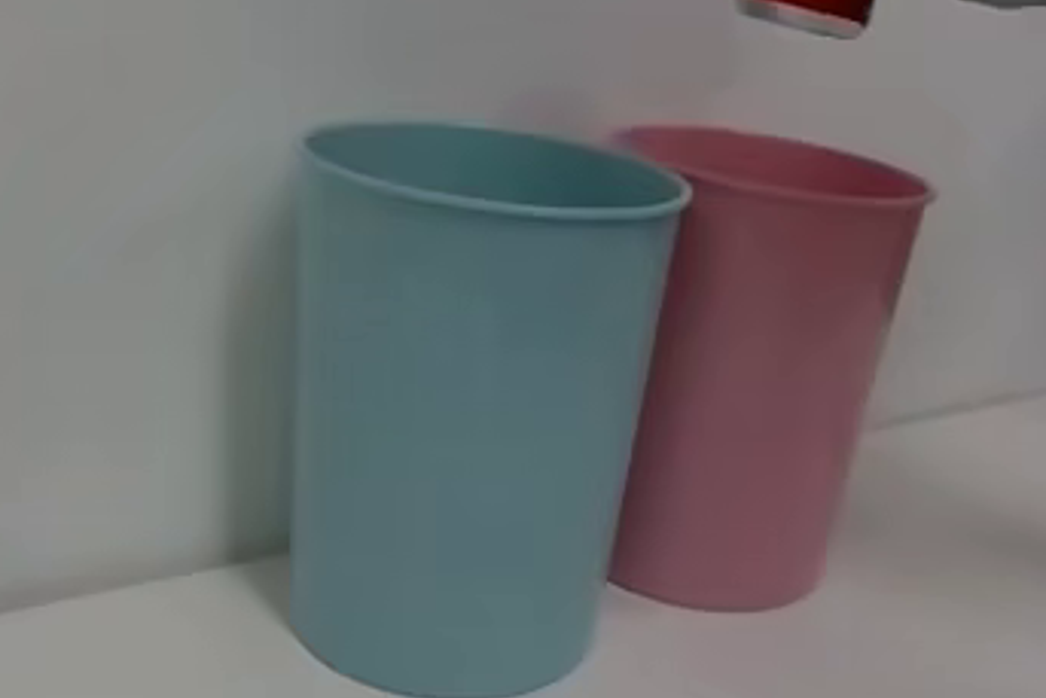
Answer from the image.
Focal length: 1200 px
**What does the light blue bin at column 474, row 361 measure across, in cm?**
~13.3 centimeters

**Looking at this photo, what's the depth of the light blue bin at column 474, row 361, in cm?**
~43.9 centimeters

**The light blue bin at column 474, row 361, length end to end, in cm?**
~26.6 centimeters

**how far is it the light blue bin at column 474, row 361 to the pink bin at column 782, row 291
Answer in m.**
~0.159 meters

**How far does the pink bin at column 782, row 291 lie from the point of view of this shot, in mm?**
~526 millimeters

